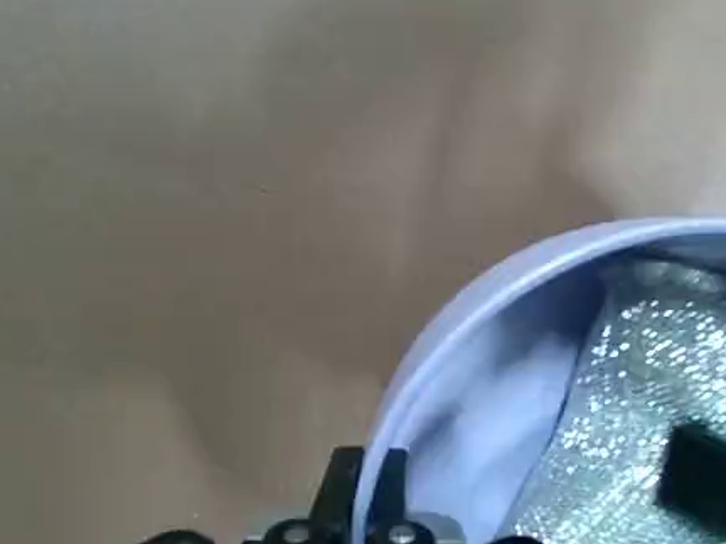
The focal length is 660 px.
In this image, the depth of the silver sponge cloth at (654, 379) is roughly 7 inches.
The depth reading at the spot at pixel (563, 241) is 5 inches.
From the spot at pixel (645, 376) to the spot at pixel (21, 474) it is 7 inches.
